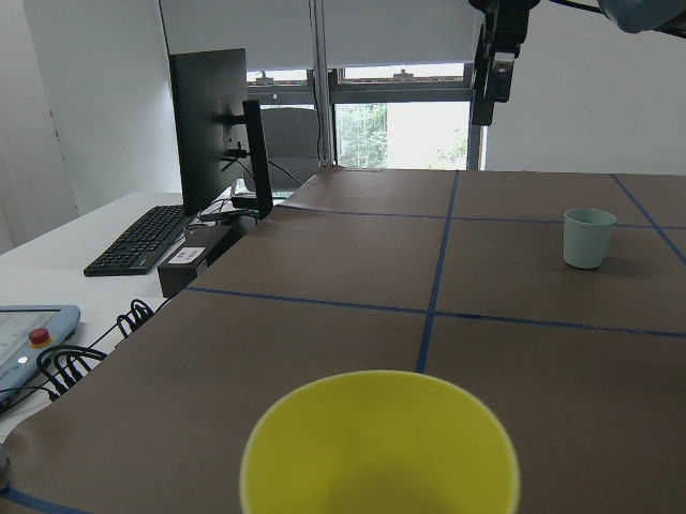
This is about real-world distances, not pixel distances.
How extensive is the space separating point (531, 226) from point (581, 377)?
18.71 inches

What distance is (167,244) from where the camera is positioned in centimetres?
120.9

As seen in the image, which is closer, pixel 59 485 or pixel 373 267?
pixel 59 485

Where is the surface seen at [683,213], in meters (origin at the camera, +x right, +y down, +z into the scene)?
(0.702, -0.094, 1.023)

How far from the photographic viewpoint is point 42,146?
6.876 feet

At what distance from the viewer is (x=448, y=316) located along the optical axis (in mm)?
703

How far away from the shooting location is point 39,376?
75.4 cm

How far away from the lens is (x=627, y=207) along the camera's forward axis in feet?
3.512

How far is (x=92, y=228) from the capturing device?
1377mm

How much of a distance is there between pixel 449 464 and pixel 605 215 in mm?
771

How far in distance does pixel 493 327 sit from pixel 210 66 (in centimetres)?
81.6

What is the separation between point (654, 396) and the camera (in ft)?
1.764

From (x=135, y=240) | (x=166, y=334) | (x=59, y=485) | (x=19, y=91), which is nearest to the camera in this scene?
(x=59, y=485)

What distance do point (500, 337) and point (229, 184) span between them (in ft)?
2.686

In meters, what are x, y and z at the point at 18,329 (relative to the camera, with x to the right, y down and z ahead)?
(-0.560, 0.122, 0.856)

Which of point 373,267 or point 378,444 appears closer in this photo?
point 378,444

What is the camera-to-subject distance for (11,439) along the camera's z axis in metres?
0.514

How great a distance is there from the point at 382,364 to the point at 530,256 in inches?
15.95

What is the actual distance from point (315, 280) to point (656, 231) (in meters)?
0.659

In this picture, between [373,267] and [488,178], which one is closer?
[373,267]

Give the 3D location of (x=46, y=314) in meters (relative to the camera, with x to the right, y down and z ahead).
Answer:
(-0.533, 0.100, 0.893)

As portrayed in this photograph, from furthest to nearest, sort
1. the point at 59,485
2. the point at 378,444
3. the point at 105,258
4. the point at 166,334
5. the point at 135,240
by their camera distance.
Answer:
1. the point at 135,240
2. the point at 105,258
3. the point at 166,334
4. the point at 59,485
5. the point at 378,444

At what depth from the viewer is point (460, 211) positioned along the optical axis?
108.3cm
